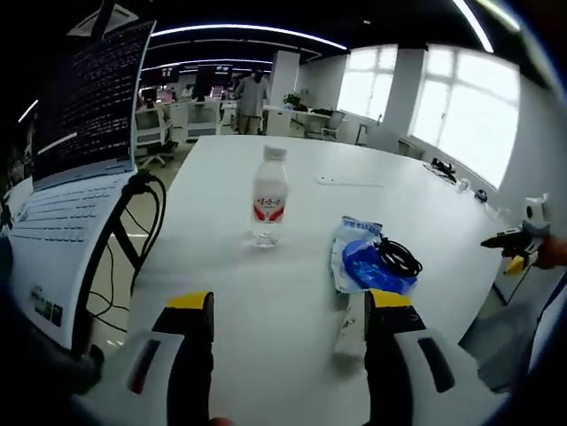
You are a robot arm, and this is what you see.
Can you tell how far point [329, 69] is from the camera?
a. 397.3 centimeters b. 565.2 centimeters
a.
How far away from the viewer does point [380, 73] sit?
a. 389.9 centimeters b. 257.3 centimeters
b.
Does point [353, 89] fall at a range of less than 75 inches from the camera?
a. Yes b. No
b.
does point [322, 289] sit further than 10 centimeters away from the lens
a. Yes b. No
a.
